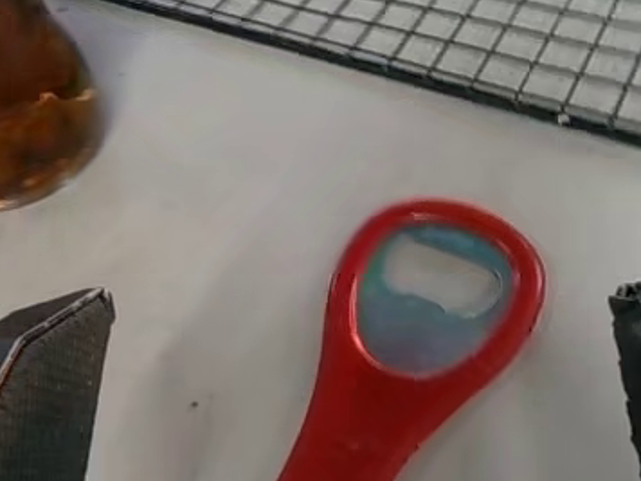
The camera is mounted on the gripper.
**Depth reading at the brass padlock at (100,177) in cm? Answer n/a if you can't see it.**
n/a

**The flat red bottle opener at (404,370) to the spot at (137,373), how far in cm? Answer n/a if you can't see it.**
5.9cm

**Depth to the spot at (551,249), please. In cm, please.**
16.1cm

